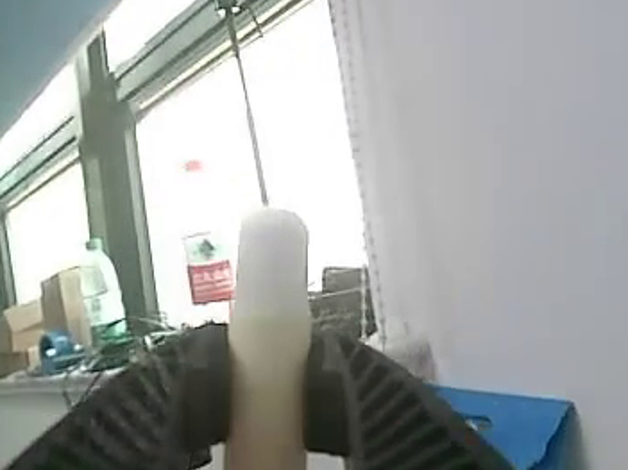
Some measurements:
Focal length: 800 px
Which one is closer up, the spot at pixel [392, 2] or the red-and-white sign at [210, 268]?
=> The spot at pixel [392, 2]
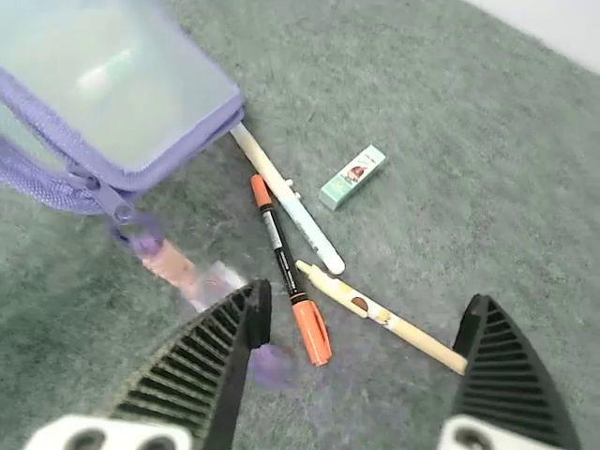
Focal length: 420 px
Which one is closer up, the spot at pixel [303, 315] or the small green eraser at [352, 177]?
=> The spot at pixel [303, 315]
